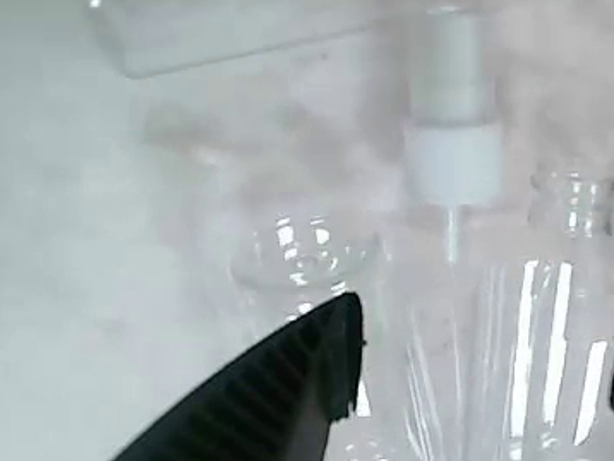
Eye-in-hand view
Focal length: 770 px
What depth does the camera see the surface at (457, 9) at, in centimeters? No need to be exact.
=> 19 centimeters from the camera.
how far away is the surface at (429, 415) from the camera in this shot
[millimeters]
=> The camera is 237 millimeters from the surface at (429, 415).
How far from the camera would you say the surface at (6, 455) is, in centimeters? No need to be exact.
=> Depth: 23 centimeters.
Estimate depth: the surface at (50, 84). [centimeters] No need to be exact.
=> I'd say 19 centimeters.
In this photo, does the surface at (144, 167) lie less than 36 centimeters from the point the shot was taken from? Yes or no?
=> Yes.
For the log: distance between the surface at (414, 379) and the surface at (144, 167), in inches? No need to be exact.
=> 4 inches or so.
